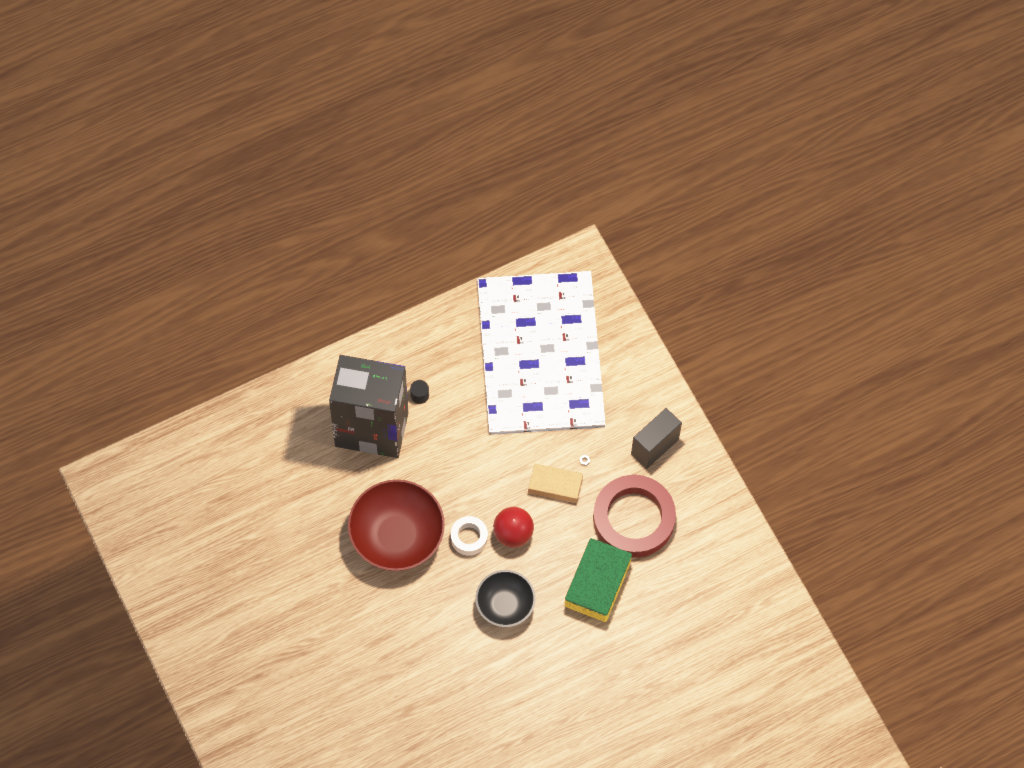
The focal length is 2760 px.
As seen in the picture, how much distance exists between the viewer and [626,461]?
3.902m

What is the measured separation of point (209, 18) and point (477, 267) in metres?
0.715

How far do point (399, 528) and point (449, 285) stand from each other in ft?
3.732

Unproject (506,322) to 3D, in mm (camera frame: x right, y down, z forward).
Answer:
(-8, -88, 3973)

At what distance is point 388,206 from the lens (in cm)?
498.7

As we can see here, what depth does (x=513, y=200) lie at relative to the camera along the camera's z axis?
196.64 inches

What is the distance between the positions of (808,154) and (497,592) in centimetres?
151.6

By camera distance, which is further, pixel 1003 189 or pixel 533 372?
pixel 1003 189

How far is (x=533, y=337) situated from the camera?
3.964 metres

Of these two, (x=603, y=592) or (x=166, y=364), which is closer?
(x=603, y=592)

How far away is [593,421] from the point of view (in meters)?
3.914

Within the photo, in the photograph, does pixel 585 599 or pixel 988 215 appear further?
pixel 988 215

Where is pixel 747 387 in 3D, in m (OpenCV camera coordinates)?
(0.414, 0.006, 4.855)

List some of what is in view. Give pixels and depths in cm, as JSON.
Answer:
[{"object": "bowl", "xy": [505, 598], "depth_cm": 381.6}]

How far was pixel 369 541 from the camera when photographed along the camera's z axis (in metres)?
3.843

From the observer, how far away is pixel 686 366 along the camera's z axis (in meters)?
4.870

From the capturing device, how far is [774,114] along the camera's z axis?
5.070 m

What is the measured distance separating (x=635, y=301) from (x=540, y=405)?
0.218m
